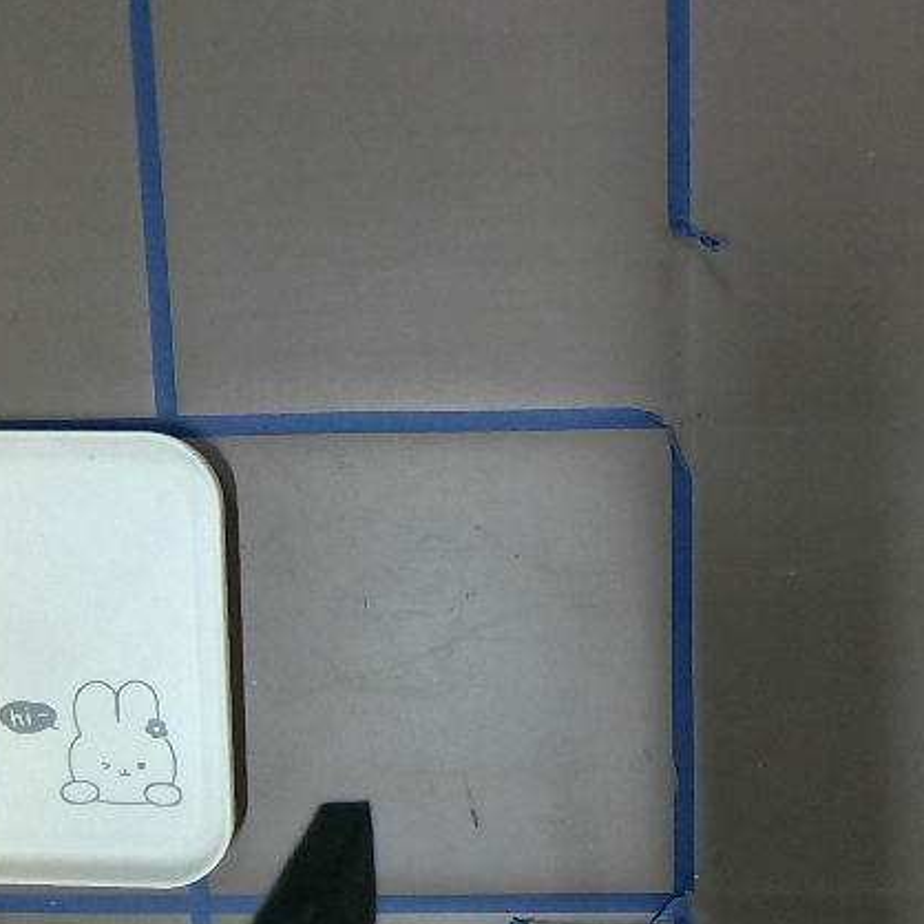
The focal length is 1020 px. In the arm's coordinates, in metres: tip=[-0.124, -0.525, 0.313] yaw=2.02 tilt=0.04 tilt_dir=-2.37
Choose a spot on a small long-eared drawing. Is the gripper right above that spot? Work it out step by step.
Small long-eared drawing: at (120, 752)
Spot straight below the gripper: (657, 525)
Error right in the picture ≈ -0.262 m
Error up in the picture ≈ -0.108 m
Picture right, in the arm's axes = (cos(yaw), sin(yaw)) = (cos(2.02), sin(2.02)) = (-0.434, 0.901)
Picture up, in the arm's axes = (-sin(yaw), cos(yaw)) = (-0.901, -0.434)
Move = error right · picture right + error up · picture up = -0.262 · (-0.434, 0.901) + (-0.108) · (-0.901, -0.434) = (0.211, -0.189) m
Goal = tip + move = (-0.124, -0.525) + (0.211, -0.189) = (0.087, -0.714) m
Distance to move = √(0.211² + (-0.189)²) = 0.283 m
Lined up (within 0.02 m)? 0.283 ≥ 0.02, so no
